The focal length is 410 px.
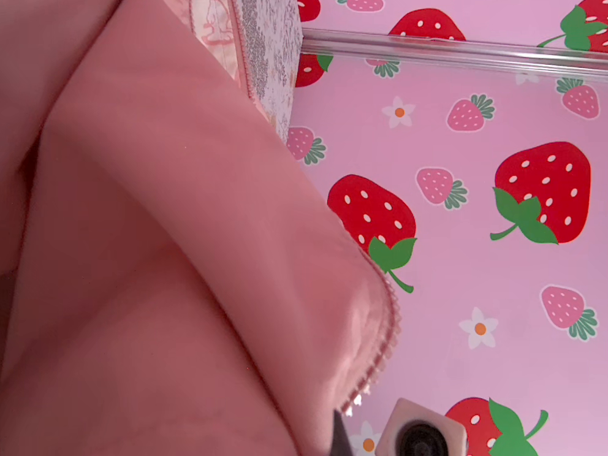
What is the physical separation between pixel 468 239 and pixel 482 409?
10.16 inches

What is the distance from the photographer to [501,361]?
0.685 m

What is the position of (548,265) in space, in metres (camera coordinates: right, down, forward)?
(0.422, 0.058, 0.699)

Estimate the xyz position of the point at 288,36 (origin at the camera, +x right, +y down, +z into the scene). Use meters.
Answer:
(-0.025, -0.280, 0.623)

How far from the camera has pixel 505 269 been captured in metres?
0.708

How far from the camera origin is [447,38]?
759 millimetres

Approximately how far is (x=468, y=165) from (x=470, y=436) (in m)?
0.425

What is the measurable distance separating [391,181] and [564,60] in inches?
15.40

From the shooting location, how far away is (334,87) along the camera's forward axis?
2.639ft

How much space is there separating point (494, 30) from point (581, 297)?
46.1 centimetres

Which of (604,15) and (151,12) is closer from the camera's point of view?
(151,12)

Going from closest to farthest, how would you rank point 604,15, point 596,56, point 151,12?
point 151,12, point 604,15, point 596,56

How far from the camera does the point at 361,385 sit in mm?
108

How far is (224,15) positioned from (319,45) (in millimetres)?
599

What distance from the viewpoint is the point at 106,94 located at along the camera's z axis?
0.112m

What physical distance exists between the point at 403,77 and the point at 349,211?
27.8 cm

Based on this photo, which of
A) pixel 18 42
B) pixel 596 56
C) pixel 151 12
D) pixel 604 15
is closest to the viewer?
pixel 18 42

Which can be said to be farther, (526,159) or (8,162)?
(526,159)

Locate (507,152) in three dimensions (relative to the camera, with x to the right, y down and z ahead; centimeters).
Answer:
(37.7, -13.0, 74.1)

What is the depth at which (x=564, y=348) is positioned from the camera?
0.675 m

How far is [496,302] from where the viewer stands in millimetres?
700

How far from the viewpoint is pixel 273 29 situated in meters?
0.533

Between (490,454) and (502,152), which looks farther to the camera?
(502,152)
